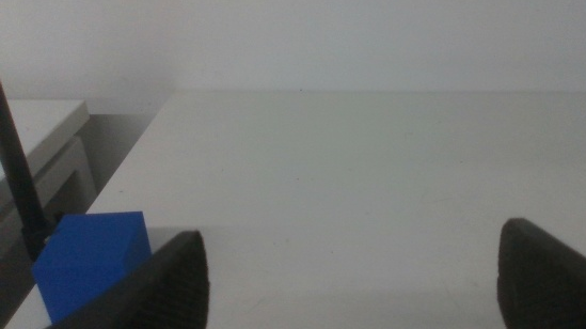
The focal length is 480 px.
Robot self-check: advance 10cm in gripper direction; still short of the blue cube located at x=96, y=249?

Yes.

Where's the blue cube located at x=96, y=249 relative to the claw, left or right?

Left.

